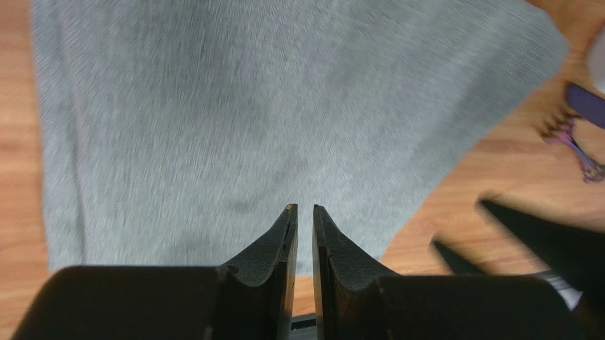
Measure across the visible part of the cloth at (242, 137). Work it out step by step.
Physical span: about 29.0 cm
Endpoints: (43, 137), (480, 137)
Span in the image = 480 - 43 = 437 px
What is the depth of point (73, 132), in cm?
15.4
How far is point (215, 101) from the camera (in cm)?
16.5
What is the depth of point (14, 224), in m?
0.179
